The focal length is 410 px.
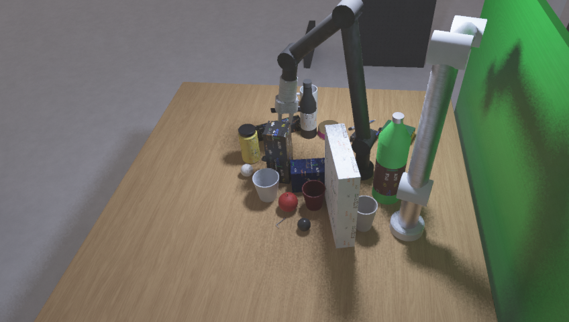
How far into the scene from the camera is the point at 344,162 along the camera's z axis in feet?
3.30

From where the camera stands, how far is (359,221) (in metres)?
1.16

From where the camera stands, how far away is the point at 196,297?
108.0 centimetres

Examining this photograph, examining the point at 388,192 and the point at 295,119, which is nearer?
the point at 388,192

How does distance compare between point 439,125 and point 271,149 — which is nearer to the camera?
point 439,125

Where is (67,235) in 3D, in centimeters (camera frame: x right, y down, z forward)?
(-110.9, 37.9, 208.9)

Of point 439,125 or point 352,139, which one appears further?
point 352,139

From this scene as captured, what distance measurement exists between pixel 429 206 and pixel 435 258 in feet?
0.60

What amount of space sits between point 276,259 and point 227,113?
28.57 inches

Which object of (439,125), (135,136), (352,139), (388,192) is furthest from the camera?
(135,136)

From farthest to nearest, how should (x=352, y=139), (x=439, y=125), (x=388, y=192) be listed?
(x=352, y=139), (x=388, y=192), (x=439, y=125)

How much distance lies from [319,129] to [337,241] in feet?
1.62

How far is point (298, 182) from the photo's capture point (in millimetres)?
1292

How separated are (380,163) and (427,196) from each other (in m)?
0.18

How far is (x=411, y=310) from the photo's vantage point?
1.01 metres

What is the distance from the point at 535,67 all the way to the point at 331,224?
26.07 inches

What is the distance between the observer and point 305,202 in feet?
4.14

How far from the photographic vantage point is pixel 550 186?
855 millimetres

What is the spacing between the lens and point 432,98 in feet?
2.99

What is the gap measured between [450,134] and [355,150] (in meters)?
0.44

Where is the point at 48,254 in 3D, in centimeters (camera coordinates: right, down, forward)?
(-115.9, 46.0, 200.8)

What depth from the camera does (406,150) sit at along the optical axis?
112.5cm

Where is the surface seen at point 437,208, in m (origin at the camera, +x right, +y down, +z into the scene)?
(0.466, 0.144, 1.242)
